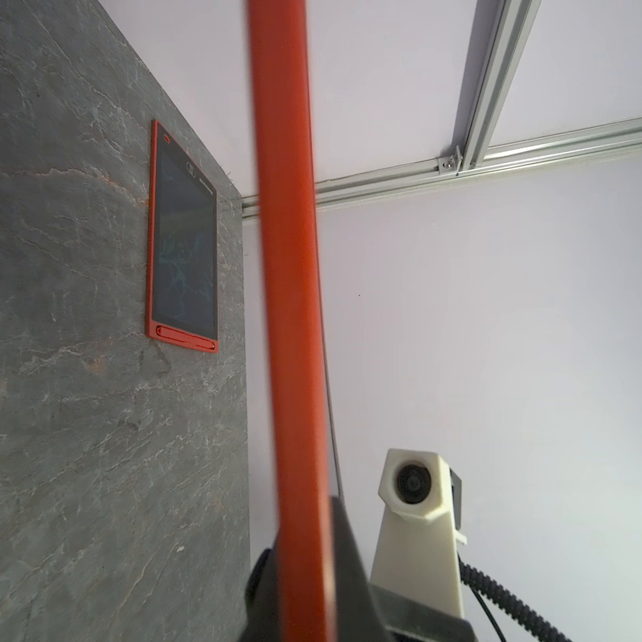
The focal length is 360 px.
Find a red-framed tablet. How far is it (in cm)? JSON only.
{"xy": [182, 322], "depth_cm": 39.8}
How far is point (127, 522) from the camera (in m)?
0.293
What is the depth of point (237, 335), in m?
0.560
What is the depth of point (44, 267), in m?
0.242
